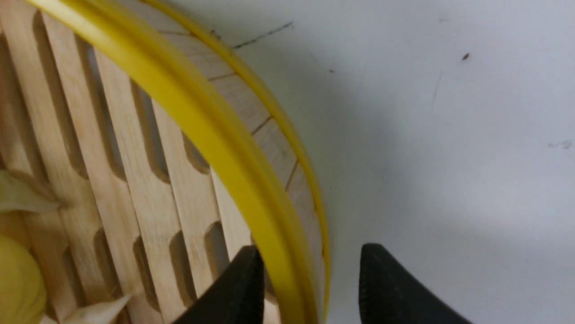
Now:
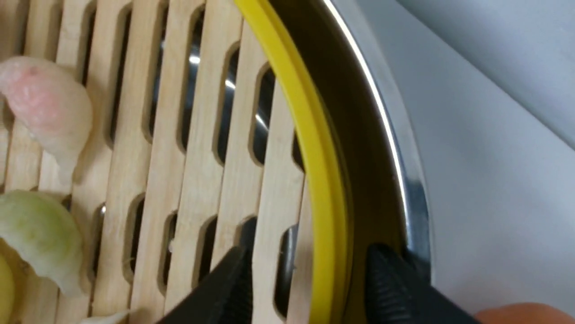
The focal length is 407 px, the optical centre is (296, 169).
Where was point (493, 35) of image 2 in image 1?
out of view
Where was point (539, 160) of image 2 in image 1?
out of view
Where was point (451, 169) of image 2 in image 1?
out of view
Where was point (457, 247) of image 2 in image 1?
out of view
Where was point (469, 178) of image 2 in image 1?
out of view
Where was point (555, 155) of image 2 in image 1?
out of view
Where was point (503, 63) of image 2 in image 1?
out of view
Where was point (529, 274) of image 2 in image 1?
out of view
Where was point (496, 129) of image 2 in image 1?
out of view
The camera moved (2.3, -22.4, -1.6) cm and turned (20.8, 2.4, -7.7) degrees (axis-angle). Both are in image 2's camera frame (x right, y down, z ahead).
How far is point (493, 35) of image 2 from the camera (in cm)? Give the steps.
Same point in image 1: out of view, so can't triangulate
Estimated depth ≈ 17.1 cm
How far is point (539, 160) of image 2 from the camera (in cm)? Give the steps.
Same point in image 1: out of view, so can't triangulate
Estimated depth ≈ 16.7 cm
